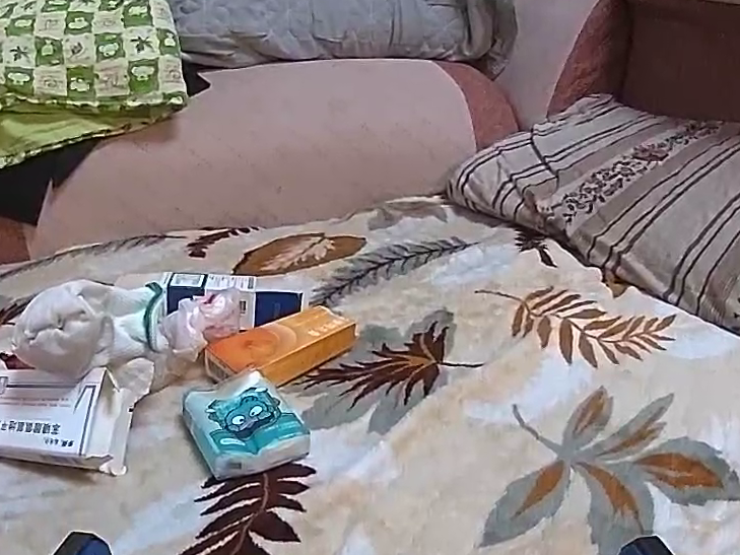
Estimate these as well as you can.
How far should the jaws open to grab the teal tissue pack, in millimetres? Tell me briefly.
Answer: Roughly 56mm.
The teal tissue pack vs the orange box, which is nearer the lens? Tell me briefly.
Answer: the teal tissue pack
